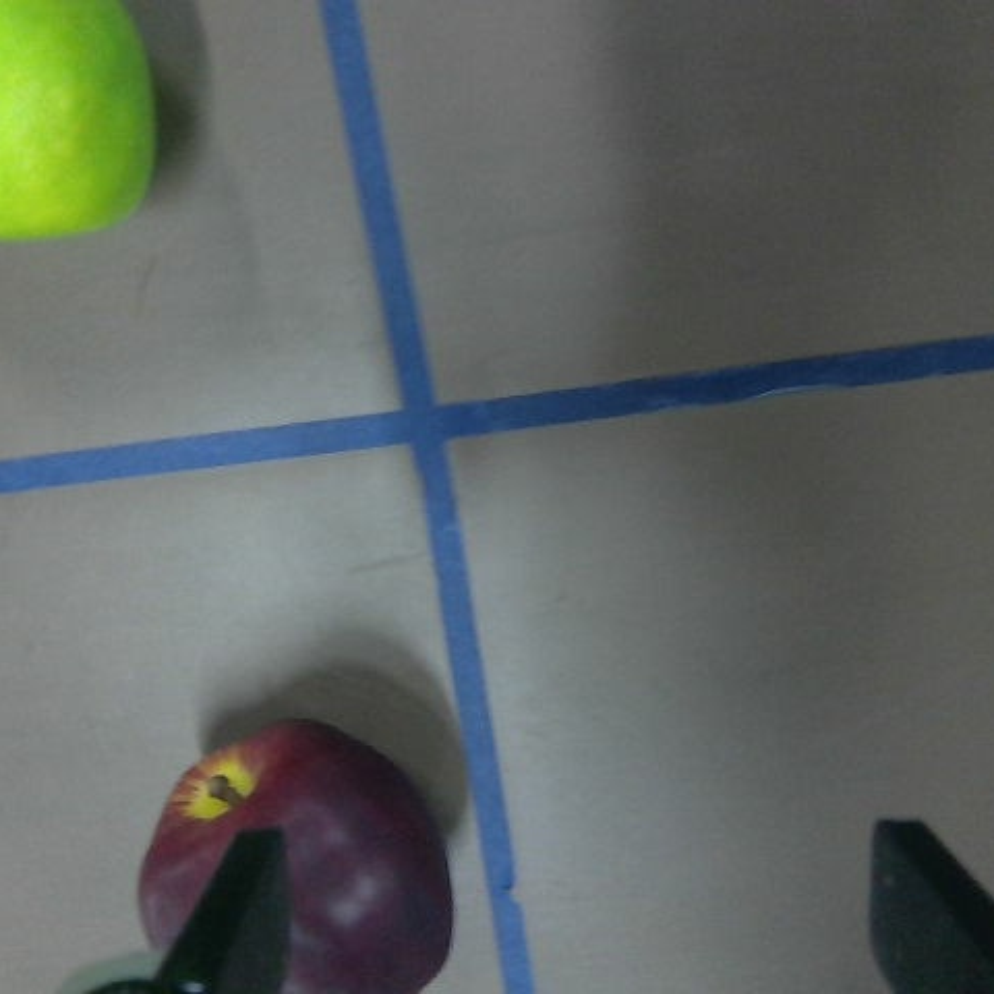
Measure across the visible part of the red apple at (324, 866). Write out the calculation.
Real size ≈ 8.5 cm
Edges: (165, 808), (453, 913)
Size in the image = √((453 - 165)² + (913 - 808)²) = 307 px
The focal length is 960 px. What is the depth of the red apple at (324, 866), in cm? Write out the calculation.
Depth = focal length · real size / size in the image = 960 · 8.5 / 307 = 26.6 cm
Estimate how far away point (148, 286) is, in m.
0.265
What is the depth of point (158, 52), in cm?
25.1
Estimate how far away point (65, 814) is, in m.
0.305
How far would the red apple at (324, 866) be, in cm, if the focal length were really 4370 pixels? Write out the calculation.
Depth = focal length · real size / size in the image = 4370 · 8.5 / 307 = 121.0 cm
